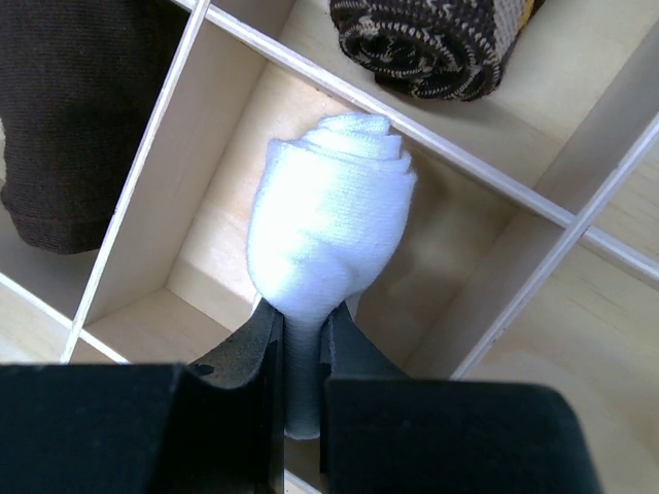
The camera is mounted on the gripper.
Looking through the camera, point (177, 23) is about 12.6 centimeters away.
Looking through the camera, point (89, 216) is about 13.4 centimeters away.
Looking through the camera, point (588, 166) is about 10.4 centimeters away.
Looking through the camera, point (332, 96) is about 14.1 centimeters away.
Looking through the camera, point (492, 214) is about 14.1 centimeters away.
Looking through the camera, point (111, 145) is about 13.0 centimeters away.
